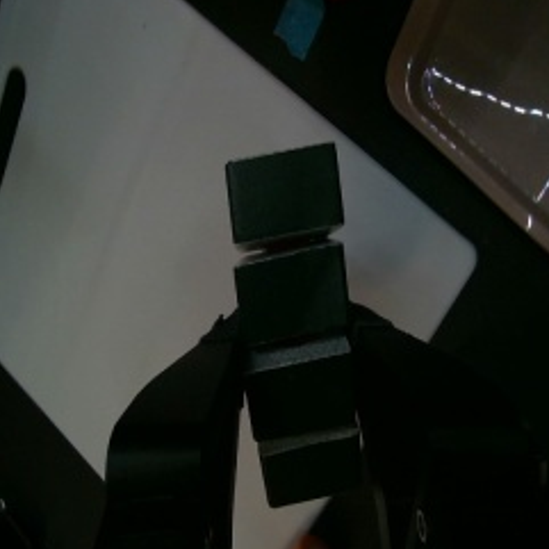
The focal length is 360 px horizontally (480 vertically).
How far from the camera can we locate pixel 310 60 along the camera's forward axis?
0.757 ft

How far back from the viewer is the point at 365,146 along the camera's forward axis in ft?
0.738

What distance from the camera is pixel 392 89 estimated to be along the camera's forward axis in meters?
0.211

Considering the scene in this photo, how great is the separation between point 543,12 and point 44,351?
0.404 meters

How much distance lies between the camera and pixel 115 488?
0.070 m

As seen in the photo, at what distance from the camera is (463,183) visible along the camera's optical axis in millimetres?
210

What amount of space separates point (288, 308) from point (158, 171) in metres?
0.196

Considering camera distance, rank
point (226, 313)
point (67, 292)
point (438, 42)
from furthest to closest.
point (67, 292)
point (226, 313)
point (438, 42)

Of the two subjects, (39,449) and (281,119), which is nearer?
(281,119)

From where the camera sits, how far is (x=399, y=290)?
0.224 metres

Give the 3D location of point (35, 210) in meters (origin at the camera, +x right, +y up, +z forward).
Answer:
(-0.207, 0.041, 0.307)

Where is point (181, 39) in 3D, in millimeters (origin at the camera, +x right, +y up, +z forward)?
(-67, 126, 255)

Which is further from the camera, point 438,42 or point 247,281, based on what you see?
point 438,42

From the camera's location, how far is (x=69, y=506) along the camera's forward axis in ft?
1.058

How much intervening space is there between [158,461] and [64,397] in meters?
0.297

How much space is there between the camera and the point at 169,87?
261 millimetres
